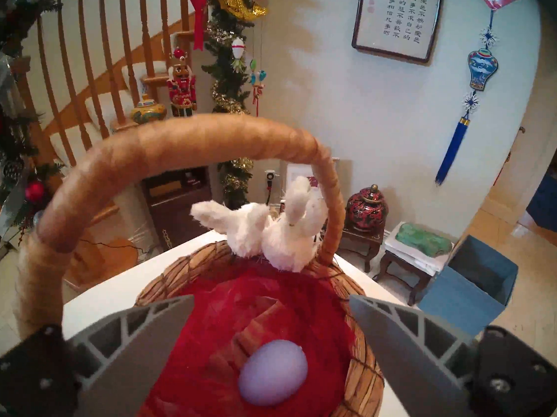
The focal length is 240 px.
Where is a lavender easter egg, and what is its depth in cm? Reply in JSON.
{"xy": [272, 372], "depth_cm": 15.5}
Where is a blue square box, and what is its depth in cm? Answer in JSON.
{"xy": [467, 299], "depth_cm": 97.7}
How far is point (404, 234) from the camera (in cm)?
118.9
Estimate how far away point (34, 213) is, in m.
0.695
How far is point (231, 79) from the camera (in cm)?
96.2
